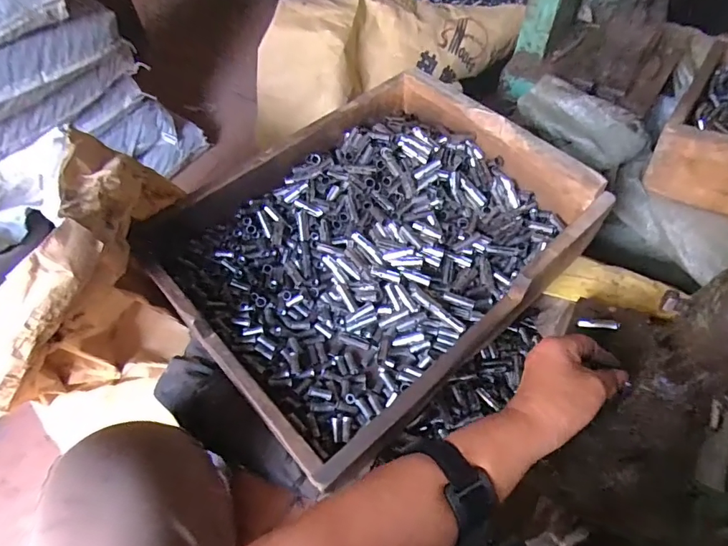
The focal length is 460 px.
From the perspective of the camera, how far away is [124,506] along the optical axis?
1.146 ft

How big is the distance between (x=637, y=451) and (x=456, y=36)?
2.574 feet

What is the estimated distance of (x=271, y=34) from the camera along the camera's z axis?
813 millimetres

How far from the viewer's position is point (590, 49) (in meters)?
0.71

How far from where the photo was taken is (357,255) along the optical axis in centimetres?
56.1

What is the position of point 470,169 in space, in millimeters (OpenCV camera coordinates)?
(137, -134, 592)

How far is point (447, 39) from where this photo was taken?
88.1 cm

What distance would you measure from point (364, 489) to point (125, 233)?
0.34 metres

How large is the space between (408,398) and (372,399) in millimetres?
49

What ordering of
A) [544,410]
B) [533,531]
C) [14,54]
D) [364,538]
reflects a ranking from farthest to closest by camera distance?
[14,54], [533,531], [544,410], [364,538]

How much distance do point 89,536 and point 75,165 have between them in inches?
13.72

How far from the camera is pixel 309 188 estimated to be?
0.60 metres

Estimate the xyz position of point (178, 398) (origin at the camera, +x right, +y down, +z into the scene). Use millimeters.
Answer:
(-209, 142, 518)

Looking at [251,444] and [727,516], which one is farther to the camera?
[251,444]

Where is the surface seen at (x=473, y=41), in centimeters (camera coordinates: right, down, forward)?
(21.5, -45.1, 89.6)

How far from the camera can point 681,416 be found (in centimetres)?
40.2

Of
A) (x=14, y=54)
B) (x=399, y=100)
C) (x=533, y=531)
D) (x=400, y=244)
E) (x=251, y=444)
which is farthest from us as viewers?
(x=14, y=54)

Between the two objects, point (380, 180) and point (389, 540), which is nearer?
point (389, 540)

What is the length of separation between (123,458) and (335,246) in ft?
1.06

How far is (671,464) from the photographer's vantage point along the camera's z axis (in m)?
0.40

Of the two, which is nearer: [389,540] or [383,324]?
[389,540]

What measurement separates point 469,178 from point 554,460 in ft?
1.12

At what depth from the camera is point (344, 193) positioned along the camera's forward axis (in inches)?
23.19
